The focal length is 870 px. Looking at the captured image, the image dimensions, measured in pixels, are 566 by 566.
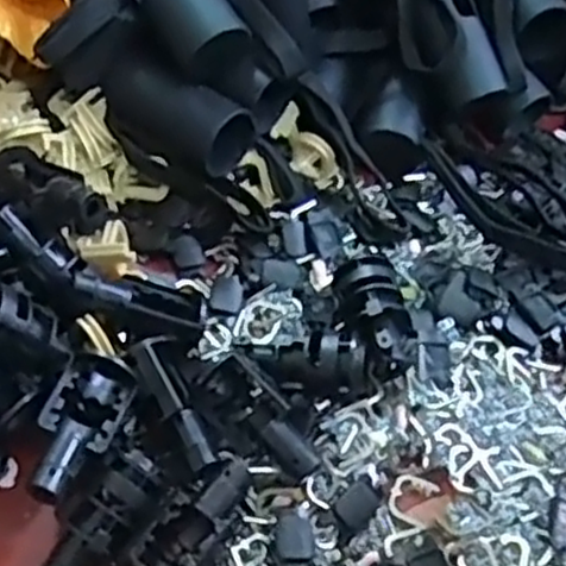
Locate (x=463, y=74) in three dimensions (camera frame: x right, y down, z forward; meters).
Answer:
(0.082, -0.095, 0.410)

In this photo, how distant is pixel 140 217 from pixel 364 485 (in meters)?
0.157

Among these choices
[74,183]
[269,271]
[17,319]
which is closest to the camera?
[17,319]

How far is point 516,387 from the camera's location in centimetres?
35.5

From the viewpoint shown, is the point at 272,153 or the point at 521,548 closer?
the point at 521,548

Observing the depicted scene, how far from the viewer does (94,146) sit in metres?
0.378

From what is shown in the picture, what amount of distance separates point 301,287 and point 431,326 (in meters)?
0.057

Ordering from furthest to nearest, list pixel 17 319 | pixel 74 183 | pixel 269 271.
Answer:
1. pixel 269 271
2. pixel 74 183
3. pixel 17 319

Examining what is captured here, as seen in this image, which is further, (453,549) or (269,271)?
(269,271)

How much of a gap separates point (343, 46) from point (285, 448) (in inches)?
8.20

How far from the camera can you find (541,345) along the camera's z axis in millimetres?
363

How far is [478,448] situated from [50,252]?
0.603ft

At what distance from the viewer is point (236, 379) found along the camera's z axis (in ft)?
1.065

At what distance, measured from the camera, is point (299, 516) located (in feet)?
1.009

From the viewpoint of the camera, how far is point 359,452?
324 millimetres

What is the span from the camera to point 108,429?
11.35 inches

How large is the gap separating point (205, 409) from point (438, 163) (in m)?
0.160

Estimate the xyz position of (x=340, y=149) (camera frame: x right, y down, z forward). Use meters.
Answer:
(0.026, -0.060, 0.398)

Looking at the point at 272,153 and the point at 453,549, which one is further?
the point at 272,153

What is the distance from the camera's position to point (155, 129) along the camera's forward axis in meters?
0.373

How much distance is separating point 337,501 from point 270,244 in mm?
123

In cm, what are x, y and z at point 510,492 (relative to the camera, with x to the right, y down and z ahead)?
(8.6, 7.9, 32.9)

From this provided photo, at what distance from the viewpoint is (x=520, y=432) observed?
1.132 ft
